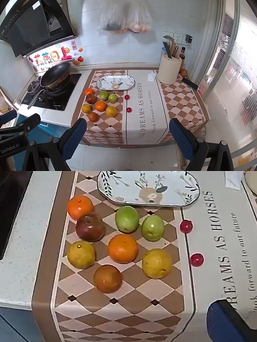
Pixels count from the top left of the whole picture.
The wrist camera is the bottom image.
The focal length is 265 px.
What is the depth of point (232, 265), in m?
0.557
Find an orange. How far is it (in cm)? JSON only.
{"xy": [123, 248], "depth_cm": 54.2}
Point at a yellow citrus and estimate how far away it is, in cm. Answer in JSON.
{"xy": [157, 263], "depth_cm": 51.4}
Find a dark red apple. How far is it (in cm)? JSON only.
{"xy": [90, 227], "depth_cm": 57.3}
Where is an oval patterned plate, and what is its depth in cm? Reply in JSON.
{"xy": [120, 179], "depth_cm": 73.0}
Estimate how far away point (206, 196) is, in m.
0.699
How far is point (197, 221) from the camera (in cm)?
64.4
